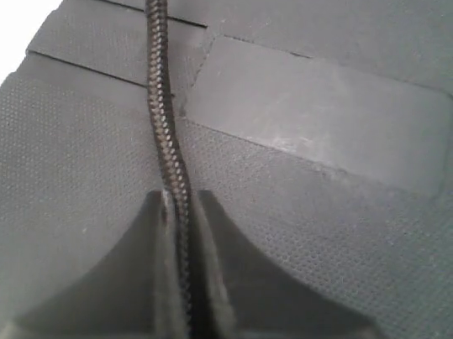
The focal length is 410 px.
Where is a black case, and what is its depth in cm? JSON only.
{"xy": [42, 158], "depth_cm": 16.2}
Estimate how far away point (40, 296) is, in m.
0.139
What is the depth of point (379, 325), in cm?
12.5
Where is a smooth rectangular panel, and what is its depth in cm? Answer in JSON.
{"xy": [310, 112], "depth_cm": 15.8}
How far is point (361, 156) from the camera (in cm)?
14.8
